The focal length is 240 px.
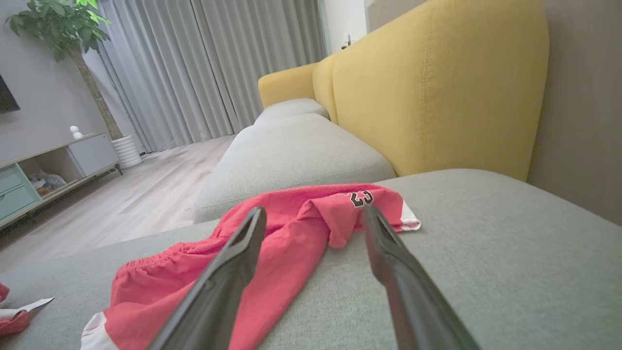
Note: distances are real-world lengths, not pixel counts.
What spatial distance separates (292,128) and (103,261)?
33.94 inches

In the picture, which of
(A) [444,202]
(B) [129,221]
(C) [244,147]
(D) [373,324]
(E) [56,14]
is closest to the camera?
(D) [373,324]

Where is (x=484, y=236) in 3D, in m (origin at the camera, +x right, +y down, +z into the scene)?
(0.192, 0.047, 0.262)

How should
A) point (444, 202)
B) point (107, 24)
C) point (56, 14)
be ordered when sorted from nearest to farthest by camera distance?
point (444, 202) < point (56, 14) < point (107, 24)

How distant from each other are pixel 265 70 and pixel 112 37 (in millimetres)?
1972

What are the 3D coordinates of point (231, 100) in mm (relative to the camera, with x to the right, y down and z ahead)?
(-1148, -1348, 3426)

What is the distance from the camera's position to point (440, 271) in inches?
9.07

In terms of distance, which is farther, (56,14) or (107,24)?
(107,24)

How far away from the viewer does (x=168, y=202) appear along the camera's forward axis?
161.3 cm

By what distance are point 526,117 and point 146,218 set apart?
179.1 cm

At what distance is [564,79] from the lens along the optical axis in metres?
0.48

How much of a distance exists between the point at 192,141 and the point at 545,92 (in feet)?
12.82

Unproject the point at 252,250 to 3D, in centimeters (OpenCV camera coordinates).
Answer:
(-2.2, 2.1, 8.9)

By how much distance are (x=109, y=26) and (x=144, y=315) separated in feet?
13.98

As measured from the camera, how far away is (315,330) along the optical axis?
0.660 ft

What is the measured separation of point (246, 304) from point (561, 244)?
0.32m

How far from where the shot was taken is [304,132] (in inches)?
38.33

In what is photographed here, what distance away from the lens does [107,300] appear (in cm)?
27.9

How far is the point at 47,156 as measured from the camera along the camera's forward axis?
6.722ft

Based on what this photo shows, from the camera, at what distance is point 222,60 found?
3201mm

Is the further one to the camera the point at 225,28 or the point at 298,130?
the point at 225,28

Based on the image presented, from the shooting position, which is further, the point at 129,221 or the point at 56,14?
the point at 56,14

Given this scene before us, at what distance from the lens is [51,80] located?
7.606 ft
